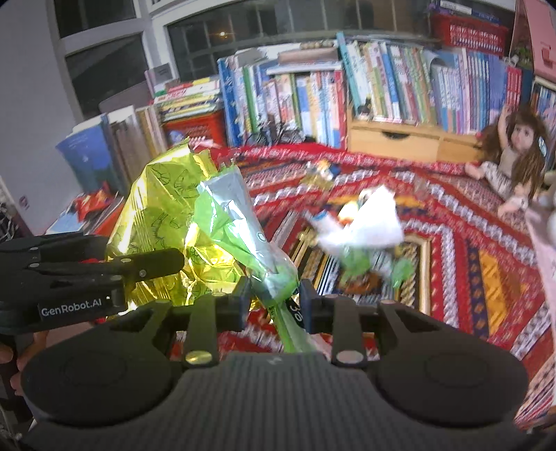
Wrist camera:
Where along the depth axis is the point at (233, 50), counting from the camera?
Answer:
85.4 cm
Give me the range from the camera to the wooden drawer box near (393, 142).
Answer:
58.6 cm
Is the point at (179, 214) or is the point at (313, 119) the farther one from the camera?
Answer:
the point at (313, 119)
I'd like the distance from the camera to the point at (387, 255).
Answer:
33.7 cm
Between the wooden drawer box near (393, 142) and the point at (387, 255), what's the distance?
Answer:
37.8 cm
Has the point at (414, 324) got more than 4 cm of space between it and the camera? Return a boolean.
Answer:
true
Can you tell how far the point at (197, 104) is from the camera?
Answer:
69.5 cm
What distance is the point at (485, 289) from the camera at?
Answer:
29.3 cm
